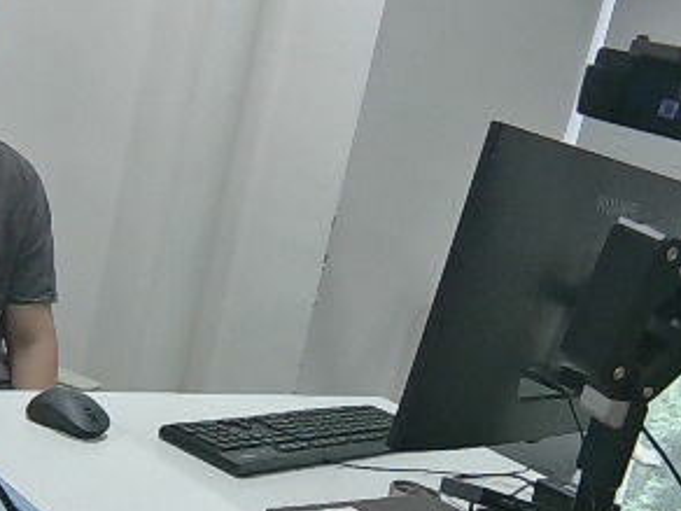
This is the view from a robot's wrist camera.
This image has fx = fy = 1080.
- Distance of point (x=374, y=430) relative to point (x=276, y=166)? [cm] Tell me briefly.
- About 114 cm, straight-line.
- What's the distance from my viewpoint to point (x=570, y=199)? [cm] Tell me briefly.
- Depth: 108 cm.
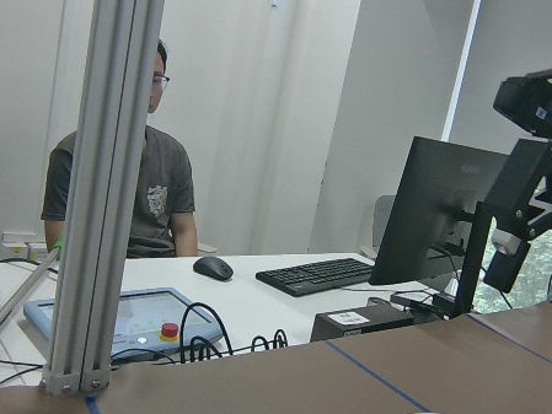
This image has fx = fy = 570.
- Distance of point (x=454, y=194) relative to point (x=412, y=308)? [cm] Tell me briefly.
- About 30 cm, straight-line.
- What's the distance from my viewpoint to point (x=105, y=176)? [cm] Tell me briefly.
- Depth: 61 cm.
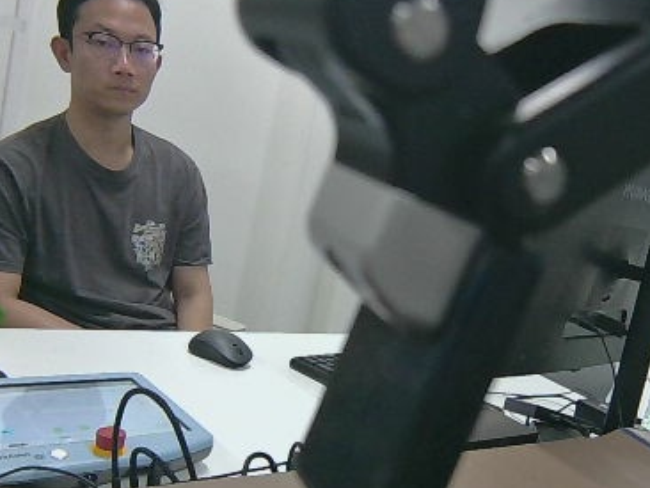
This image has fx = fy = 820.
- Distance of point (x=192, y=188) relative to point (x=277, y=11)? [cm] Tell me briefly.
- About 172 cm, straight-line.
- What's the distance from my viewpoint to point (x=404, y=361)? [cm] Tell me briefly.
- Depth: 11 cm.
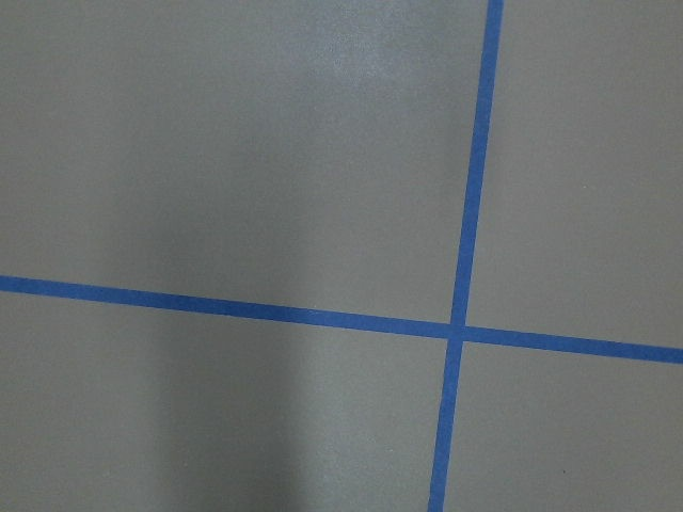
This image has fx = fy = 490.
- Distance of point (x=167, y=22) relative to point (x=22, y=464)? [cm] Tell me briefly.
- About 31 cm, straight-line.
- What's the distance from my viewpoint to point (x=93, y=107)? [cm] Tell me briefly.
- Depth: 32 cm.
